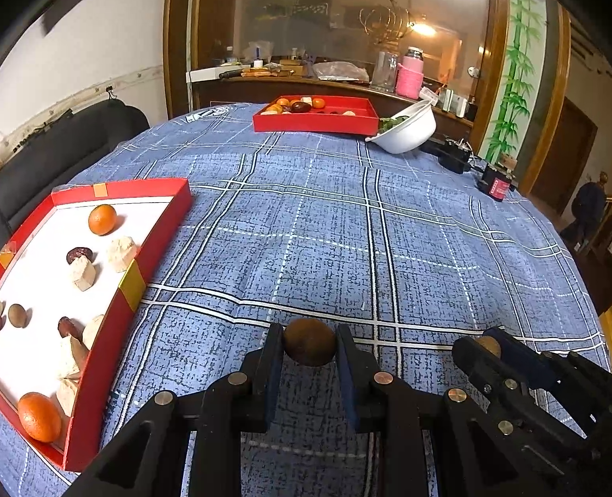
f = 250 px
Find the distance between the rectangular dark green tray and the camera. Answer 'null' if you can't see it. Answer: null
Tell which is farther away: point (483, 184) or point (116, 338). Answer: Point (483, 184)
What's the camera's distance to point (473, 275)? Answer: 19.1 centimetres
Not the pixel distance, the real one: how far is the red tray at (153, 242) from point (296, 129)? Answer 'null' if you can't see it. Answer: 35.5 centimetres
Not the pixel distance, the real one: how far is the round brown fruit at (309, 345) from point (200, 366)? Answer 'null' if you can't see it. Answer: 6.9 centimetres
